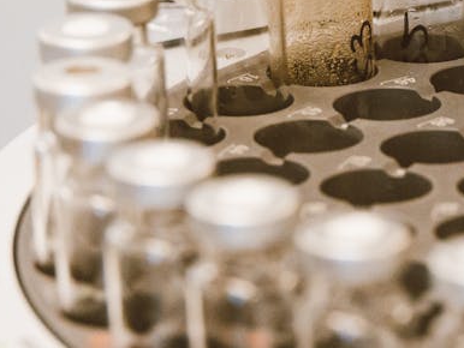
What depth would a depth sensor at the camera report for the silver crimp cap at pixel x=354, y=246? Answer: About 52.0 cm.
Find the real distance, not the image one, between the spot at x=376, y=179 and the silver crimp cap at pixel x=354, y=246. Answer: About 9.9 cm.
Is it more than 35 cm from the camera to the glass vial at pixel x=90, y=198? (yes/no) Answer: Yes.
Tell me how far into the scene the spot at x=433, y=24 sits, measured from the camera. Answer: About 69.0 cm.
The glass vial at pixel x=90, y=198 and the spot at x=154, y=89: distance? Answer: About 5.1 cm.
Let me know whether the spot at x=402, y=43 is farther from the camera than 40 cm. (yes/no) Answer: Yes.
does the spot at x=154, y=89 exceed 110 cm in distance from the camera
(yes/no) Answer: No.
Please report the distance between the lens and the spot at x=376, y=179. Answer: About 61.9 cm.
